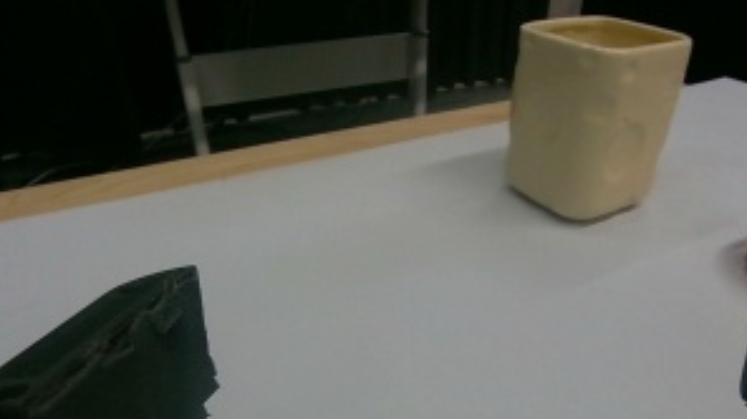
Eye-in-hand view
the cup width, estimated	10 cm
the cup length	14 cm
